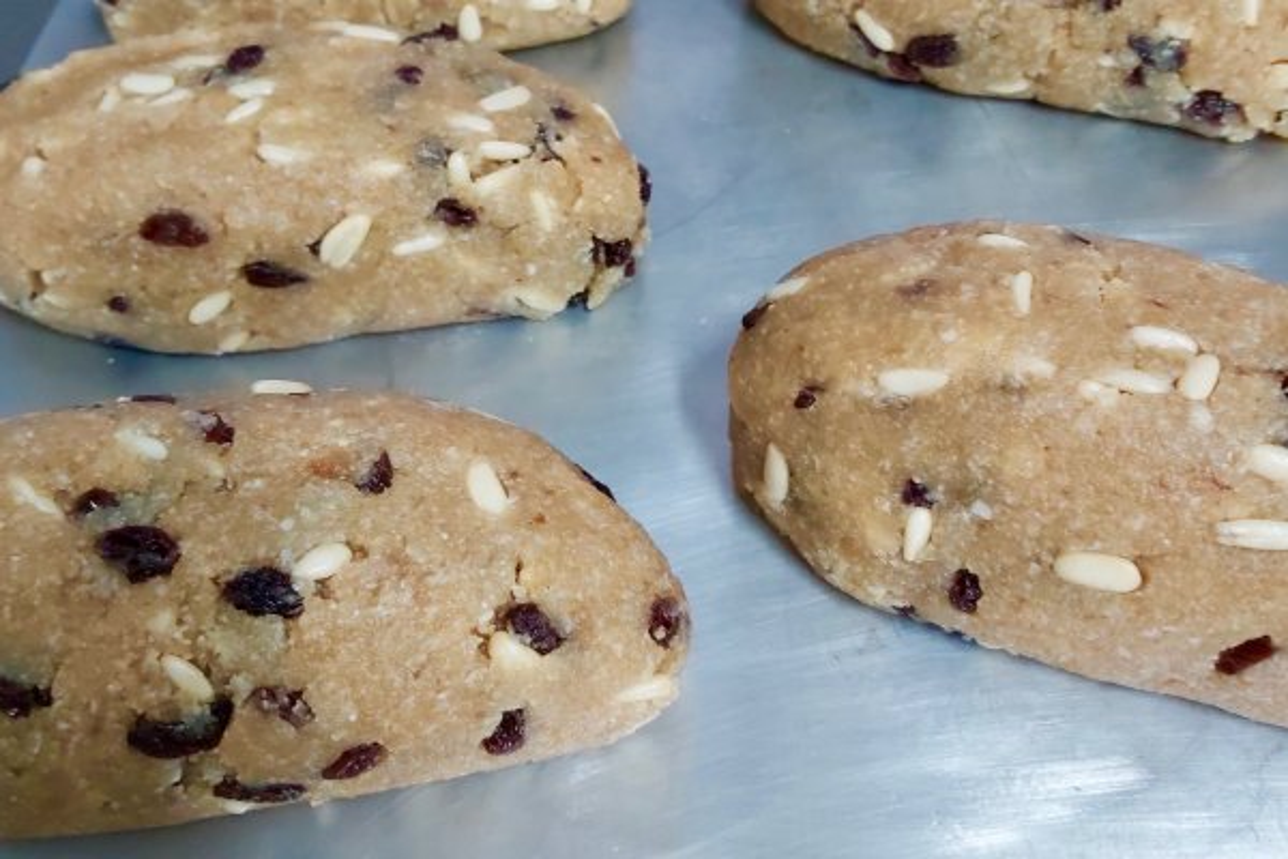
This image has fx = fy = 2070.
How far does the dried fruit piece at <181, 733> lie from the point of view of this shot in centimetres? 27.7
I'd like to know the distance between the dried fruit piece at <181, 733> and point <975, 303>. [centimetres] 13.0
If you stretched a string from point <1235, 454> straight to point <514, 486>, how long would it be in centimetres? 10.2
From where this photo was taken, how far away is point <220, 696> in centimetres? 27.8
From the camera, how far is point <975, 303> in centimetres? 30.8
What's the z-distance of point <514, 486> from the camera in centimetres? 30.0
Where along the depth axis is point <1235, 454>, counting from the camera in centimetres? 28.9
